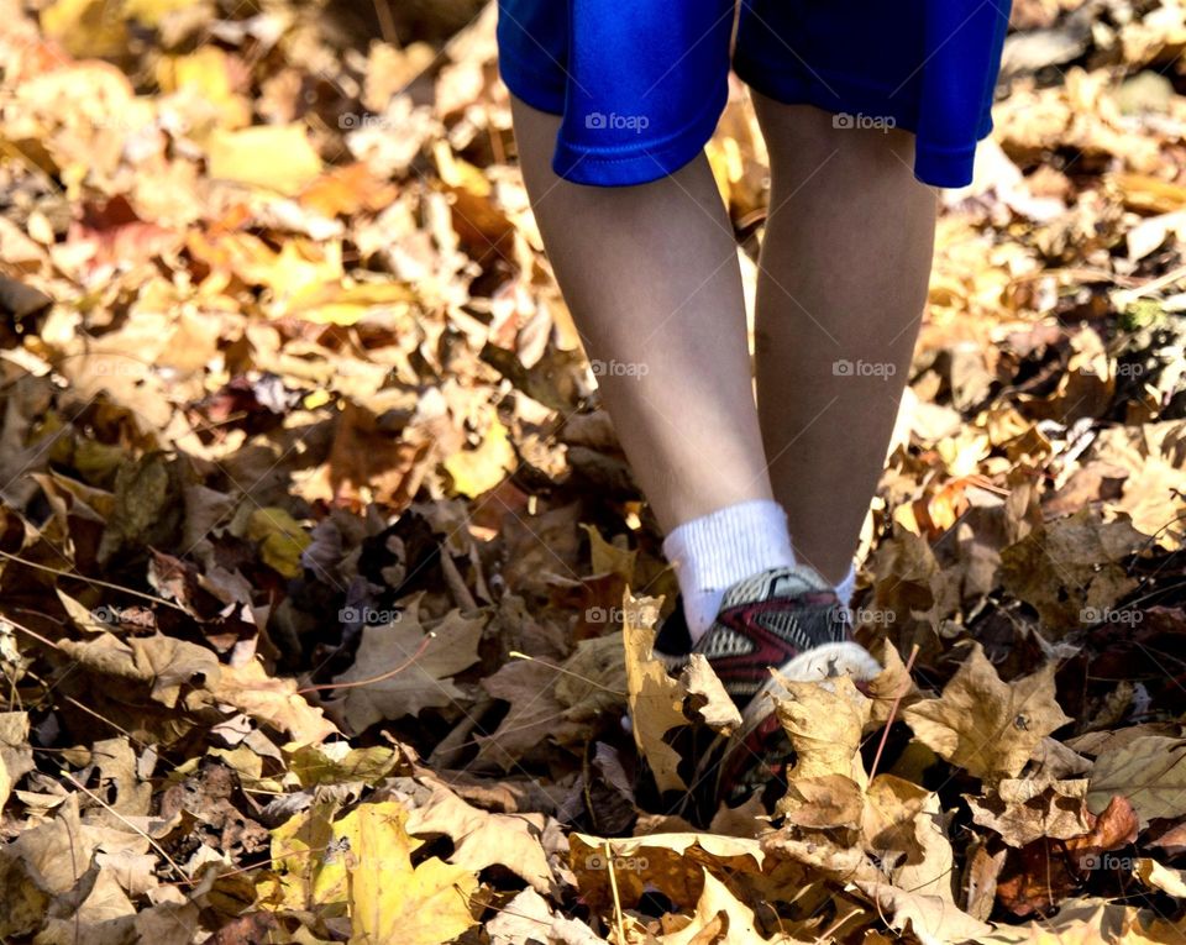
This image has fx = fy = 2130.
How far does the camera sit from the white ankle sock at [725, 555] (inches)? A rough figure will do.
about 45 inches

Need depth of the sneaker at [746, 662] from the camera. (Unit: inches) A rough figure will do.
about 44 inches

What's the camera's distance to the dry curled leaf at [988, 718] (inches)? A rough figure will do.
about 44 inches

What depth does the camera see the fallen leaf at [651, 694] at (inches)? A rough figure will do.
about 44 inches

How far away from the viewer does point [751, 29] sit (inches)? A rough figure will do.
about 49 inches

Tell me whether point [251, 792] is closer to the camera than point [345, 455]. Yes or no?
yes

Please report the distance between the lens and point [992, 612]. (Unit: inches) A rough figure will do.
about 53 inches

